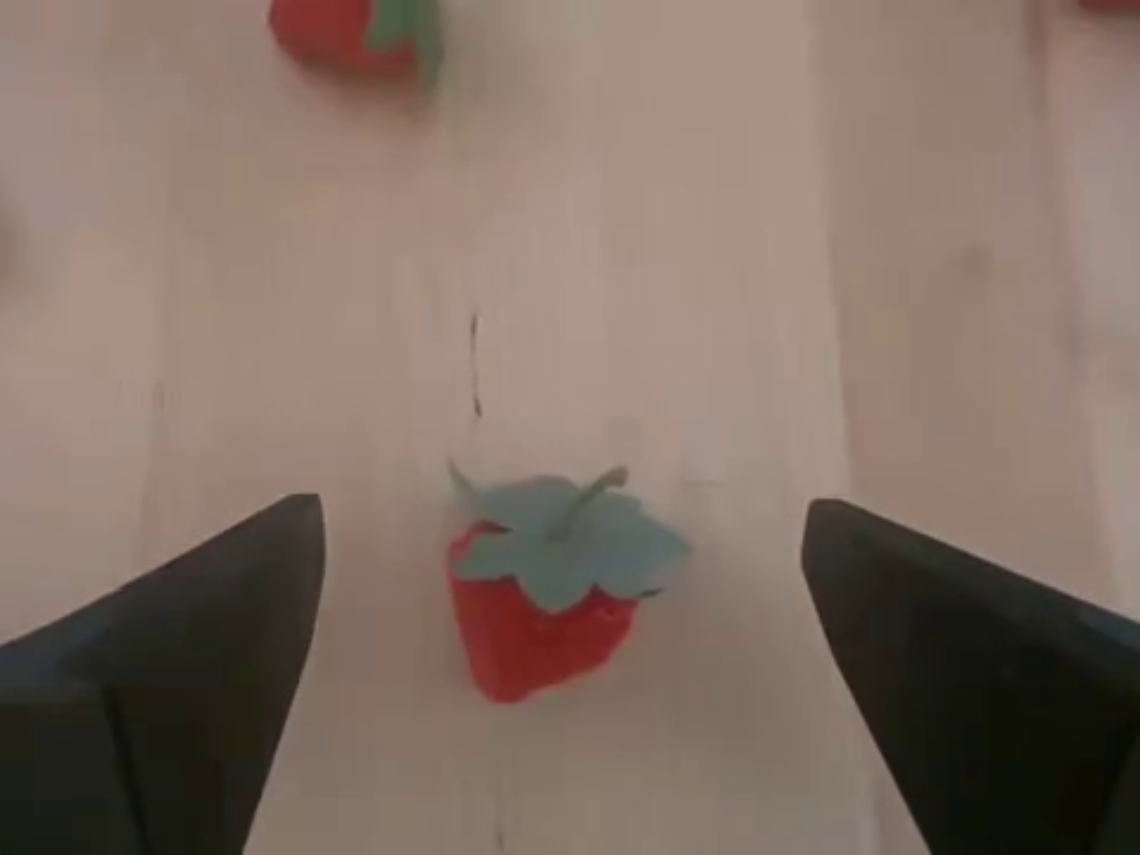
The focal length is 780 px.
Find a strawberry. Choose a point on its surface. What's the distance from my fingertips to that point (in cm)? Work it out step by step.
Where the fingertips would meet: pixel (564, 557), depth ≈ 10.9 cm
Strawberry: pixel (554, 559), depth ≈ 14.3 cm
Forward = object depth - fingertip depth = 14.3 - 10.9 = 3.4 cm
Right of the fingertips ≈ 0.1 cm
Down from the fingertips ≈ 0.6 cm
Distance = √(forward² + right² + down²) = √(3.4² + 0.1² + 0.6²) = 3.5 cm
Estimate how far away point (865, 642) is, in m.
0.09
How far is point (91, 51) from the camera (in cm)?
17.3
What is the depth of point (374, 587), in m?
0.15
